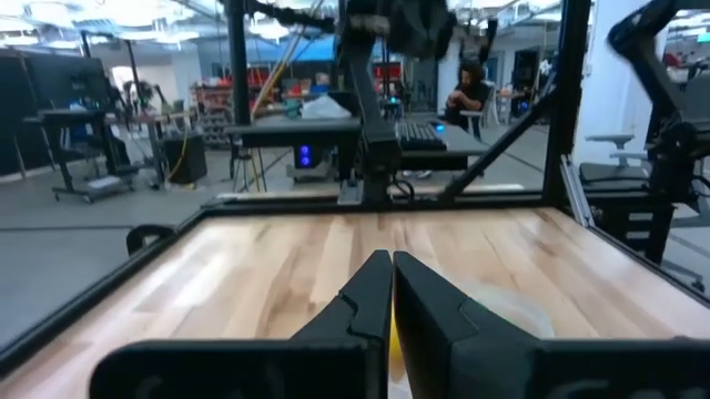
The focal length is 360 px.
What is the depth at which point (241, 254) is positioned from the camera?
0.575 metres

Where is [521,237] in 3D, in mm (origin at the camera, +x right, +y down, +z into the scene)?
(271, 58, 592)

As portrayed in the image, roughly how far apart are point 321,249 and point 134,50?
4986 millimetres

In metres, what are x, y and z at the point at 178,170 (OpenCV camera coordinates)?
(-1.868, -0.340, 3.710)

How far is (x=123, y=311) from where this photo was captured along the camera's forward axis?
43.6 cm

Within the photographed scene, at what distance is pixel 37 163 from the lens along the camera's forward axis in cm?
374.3

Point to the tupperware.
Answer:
(519, 309)

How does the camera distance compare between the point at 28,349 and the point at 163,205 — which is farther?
the point at 163,205

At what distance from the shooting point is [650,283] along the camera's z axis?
17.65 inches

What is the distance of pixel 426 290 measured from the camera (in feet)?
0.253

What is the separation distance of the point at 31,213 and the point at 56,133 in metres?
0.823

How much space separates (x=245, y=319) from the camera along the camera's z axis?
41.2 centimetres

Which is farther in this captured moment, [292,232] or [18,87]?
[18,87]

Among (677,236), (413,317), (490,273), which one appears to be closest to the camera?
(413,317)

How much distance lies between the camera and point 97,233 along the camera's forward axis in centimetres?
276.4

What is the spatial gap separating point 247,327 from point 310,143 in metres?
0.741

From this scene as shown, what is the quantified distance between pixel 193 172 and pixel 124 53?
188.5cm

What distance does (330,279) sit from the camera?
492mm
